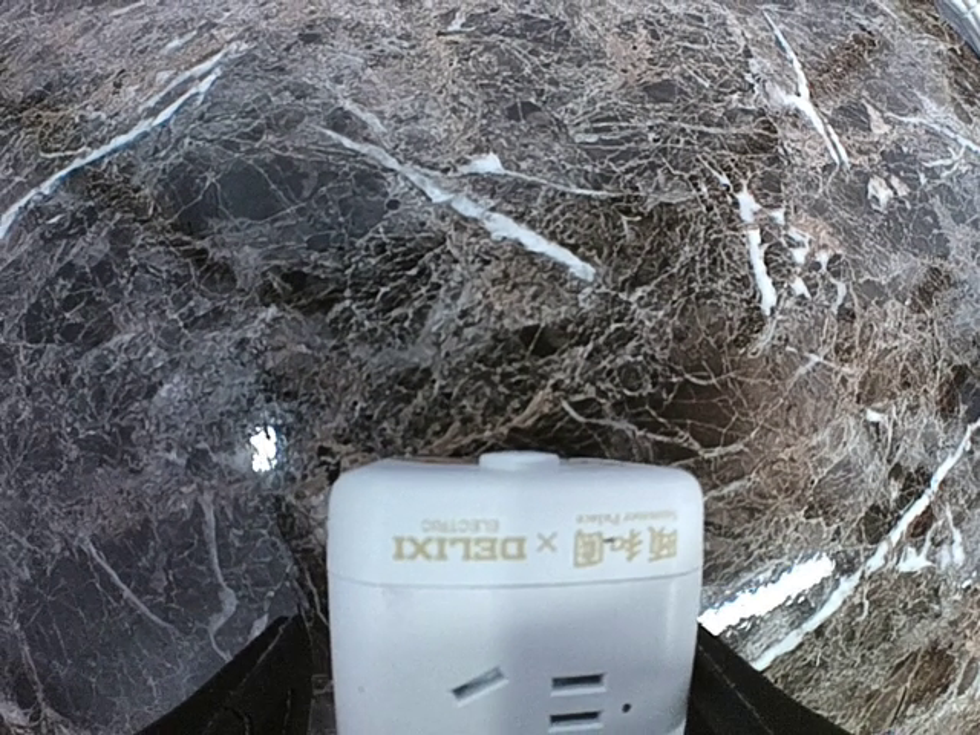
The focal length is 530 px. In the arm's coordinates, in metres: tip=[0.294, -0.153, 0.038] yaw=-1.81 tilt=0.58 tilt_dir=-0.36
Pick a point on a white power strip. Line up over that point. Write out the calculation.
White power strip: pixel (515, 593)
Where the gripper would land: (490, 647)
Gap right in the picture: about 0.002 m
Gap up in the picture: about 0.019 m
Picture right, in the arm's axes = (cos(yaw), sin(yaw)) = (cos(-1.81), sin(-1.81)) = (-0.237, -0.972)
Picture up, in the arm's axes = (-sin(yaw), cos(yaw)) = (0.972, -0.237)
Move = gap right * picture right + gap up * picture up = 0.002 * (-0.237, -0.972) + 0.019 * (0.972, -0.237) = (0.018, -0.006) m
Goal = tip + move = (0.294, -0.153) + (0.018, -0.006) = (0.312, -0.159) m
Distance to move = sqrt(0.018^2 + (-0.006)^2) = 0.019 m
Already lined up (within 0.02 m)? 0.019 < 0.02, so yes
